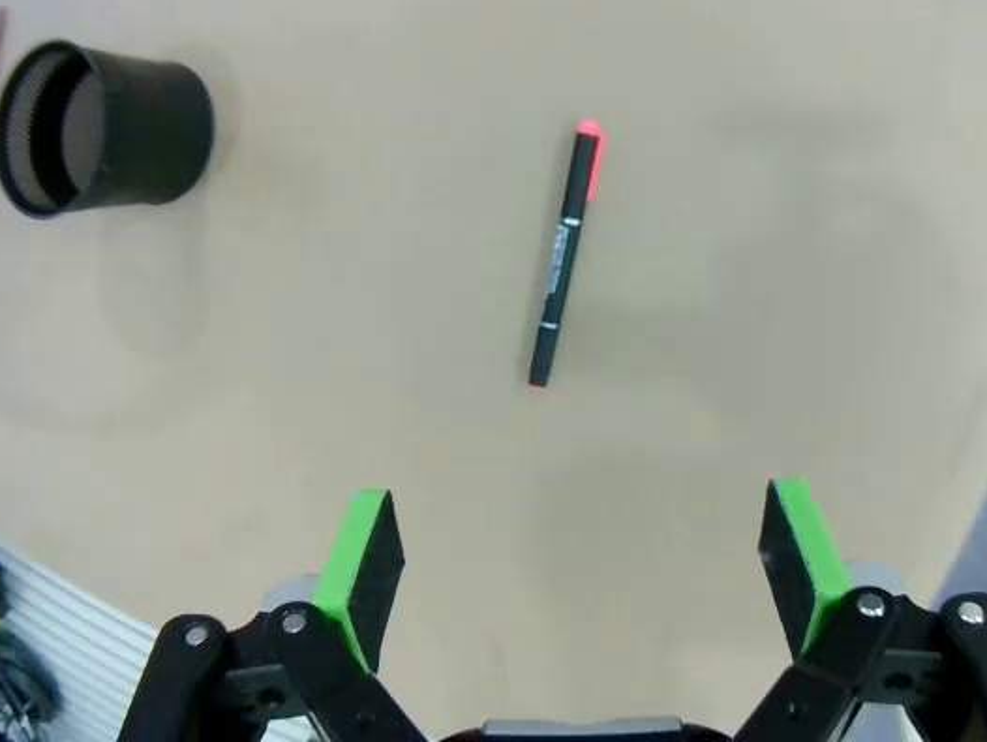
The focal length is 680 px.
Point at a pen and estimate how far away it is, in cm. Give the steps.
Location: (590, 139)
Edges: (537, 390), (594, 123)
Span in pixels = sqrt((594 - 537)**2 + (390 - 123)**2) = 273 px
Physical span ~ 13.3 cm
Depth = focal length * physical span / span in pixels = 680 * 13.3 / 273 = 33.1 cm
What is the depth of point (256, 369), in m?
0.35
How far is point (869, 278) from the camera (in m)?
0.33
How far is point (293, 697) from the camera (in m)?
0.09
